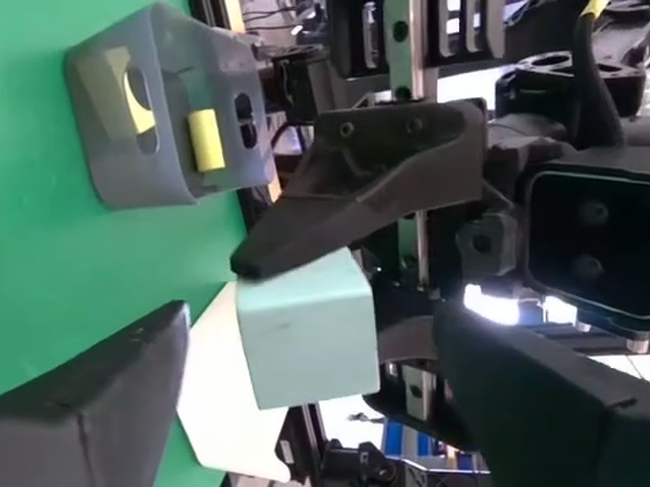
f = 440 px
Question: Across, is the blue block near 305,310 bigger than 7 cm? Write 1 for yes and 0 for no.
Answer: 0

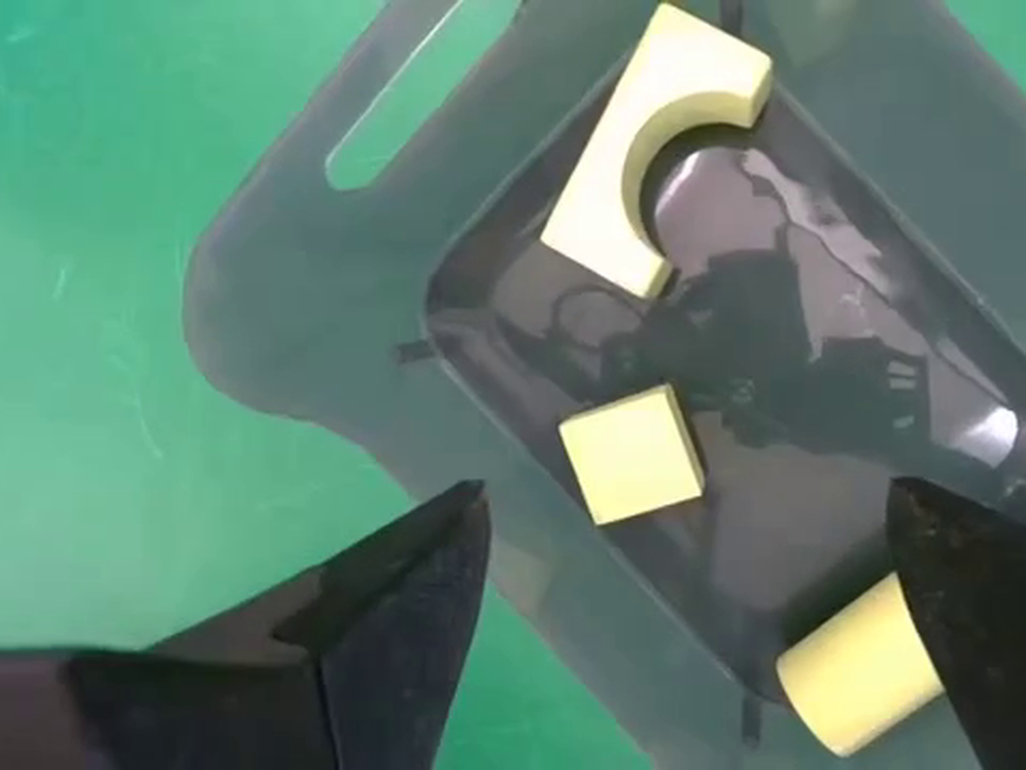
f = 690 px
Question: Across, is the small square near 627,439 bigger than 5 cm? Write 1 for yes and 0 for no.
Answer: 0

